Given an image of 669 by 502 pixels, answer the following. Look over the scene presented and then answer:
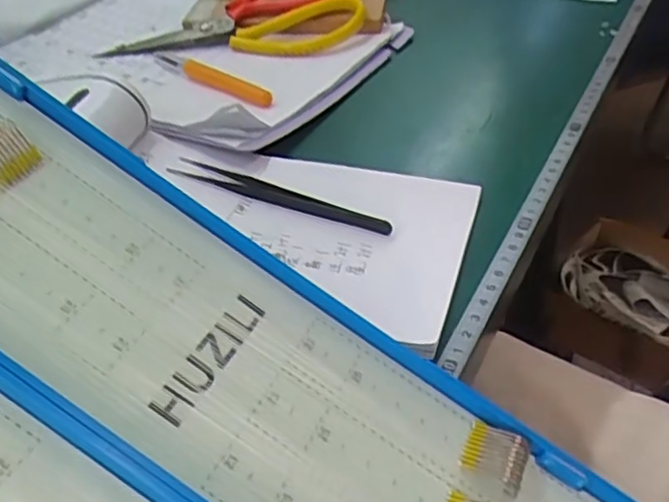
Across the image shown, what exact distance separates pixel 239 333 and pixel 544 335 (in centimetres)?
82.8

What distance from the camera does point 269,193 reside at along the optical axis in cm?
33.9

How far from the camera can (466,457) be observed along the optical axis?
22.6 cm

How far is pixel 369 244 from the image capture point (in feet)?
1.016

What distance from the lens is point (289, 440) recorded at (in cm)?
20.8

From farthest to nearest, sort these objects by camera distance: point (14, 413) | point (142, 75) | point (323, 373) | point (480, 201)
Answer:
point (142, 75) > point (480, 201) > point (323, 373) > point (14, 413)

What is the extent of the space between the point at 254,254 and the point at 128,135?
0.590ft

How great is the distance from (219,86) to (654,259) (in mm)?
751

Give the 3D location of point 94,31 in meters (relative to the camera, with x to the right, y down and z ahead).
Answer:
(-0.204, -0.186, 0.554)

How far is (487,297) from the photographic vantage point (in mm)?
283

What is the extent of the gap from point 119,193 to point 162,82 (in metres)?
0.251

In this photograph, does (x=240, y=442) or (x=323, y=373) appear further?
(x=323, y=373)

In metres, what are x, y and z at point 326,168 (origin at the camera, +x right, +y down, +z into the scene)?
(-0.005, -0.046, 0.359)

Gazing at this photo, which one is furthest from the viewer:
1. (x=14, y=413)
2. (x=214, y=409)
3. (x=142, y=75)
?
(x=142, y=75)

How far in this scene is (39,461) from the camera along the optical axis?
0.177 metres

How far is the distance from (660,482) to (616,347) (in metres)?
0.649

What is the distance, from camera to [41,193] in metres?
0.226

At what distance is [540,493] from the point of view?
0.230m

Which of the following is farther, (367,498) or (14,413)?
(367,498)

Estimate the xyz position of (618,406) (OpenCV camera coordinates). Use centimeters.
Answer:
(15.3, 8.4, 35.3)

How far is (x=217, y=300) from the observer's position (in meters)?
0.226

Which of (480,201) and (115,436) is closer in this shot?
(115,436)

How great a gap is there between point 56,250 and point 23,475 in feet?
0.243
